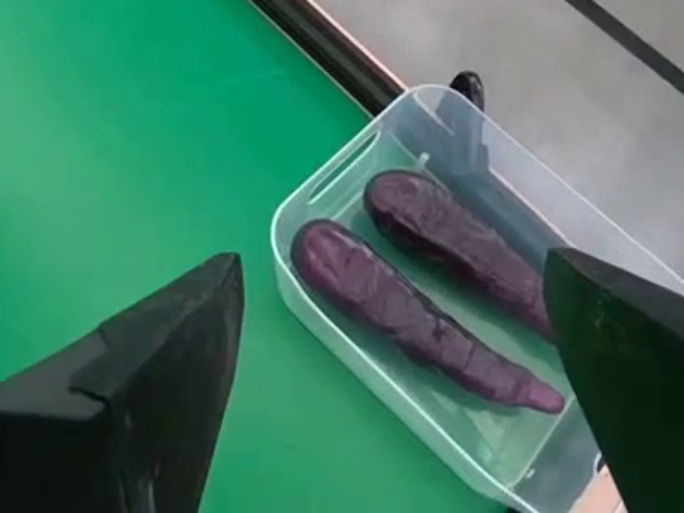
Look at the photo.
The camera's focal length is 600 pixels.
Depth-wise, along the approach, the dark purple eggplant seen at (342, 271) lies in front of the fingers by 181 mm.
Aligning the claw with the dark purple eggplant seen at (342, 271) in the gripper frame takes 3 mm to the left and 98 mm down.
